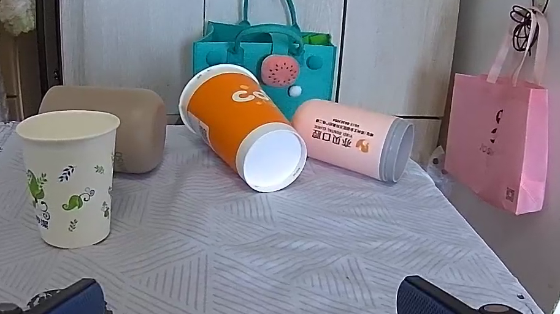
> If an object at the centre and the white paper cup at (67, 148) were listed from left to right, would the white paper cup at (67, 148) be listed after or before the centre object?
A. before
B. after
A. before
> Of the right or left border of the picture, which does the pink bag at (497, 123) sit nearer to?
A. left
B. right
B. right
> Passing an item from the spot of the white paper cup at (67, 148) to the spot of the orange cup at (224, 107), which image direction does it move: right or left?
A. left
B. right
B. right
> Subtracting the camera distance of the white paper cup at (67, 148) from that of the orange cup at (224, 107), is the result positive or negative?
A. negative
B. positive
B. positive
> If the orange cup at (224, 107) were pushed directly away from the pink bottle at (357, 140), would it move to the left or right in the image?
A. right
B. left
B. left
